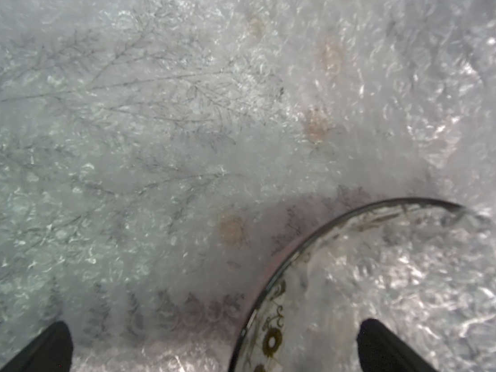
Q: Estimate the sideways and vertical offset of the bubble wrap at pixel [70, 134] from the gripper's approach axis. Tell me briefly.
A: It's 6 centimetres to the left and 4 centimetres up.
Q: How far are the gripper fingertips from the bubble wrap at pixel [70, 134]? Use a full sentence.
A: The separation between the fingertips and the bubble wrap at pixel [70, 134] measures 9 centimetres.
